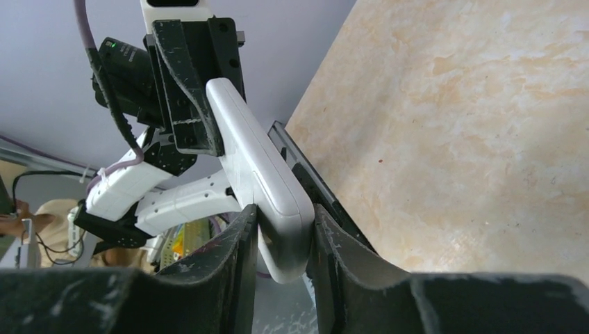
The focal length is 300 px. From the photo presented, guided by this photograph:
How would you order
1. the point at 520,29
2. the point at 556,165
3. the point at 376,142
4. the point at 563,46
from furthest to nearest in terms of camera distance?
the point at 376,142 > the point at 520,29 > the point at 563,46 > the point at 556,165

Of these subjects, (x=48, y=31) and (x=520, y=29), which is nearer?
(x=520, y=29)

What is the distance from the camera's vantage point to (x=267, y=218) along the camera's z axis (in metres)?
0.129

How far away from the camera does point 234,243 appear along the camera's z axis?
0.093 m

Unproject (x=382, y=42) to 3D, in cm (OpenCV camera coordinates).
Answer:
(15.2, -21.9, 51.9)

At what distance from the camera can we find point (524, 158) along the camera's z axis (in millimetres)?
281

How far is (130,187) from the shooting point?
1.392 ft

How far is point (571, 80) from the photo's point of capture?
270 mm

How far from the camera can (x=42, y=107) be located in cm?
59.6

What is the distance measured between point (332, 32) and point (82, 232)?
715 millimetres

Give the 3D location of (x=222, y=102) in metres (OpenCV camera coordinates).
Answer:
(-0.041, -0.038, 0.172)

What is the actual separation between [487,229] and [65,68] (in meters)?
0.733

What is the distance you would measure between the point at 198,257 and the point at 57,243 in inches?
29.17

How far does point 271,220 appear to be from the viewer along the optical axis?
12.4 centimetres

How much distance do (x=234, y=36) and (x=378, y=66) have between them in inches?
13.16

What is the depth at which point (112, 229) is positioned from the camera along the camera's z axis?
481mm

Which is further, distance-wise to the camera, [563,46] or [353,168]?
[353,168]

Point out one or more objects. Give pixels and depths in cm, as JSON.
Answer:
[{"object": "remote", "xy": [260, 167], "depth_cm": 13.1}]
